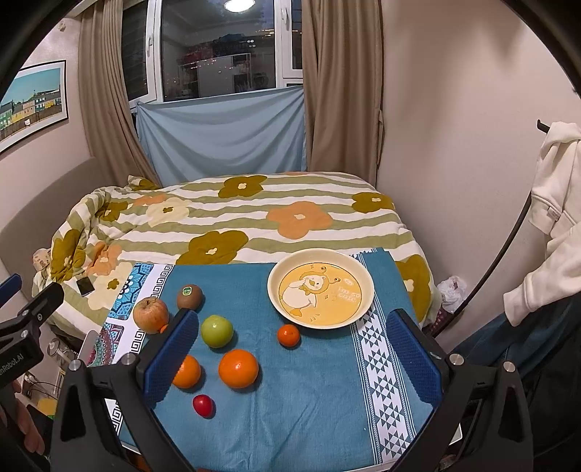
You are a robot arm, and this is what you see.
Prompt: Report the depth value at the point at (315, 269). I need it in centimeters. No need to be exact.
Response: 48 cm.

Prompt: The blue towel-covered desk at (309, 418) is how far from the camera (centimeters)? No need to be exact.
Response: 25 cm.

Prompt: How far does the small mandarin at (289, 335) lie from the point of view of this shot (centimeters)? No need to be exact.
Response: 33 cm.

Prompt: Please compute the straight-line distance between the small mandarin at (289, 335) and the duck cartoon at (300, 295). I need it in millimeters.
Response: 107 mm.

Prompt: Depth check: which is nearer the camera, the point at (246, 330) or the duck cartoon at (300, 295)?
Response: The point at (246, 330).

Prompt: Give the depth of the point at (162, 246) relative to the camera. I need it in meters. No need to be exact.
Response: 0.88 m.

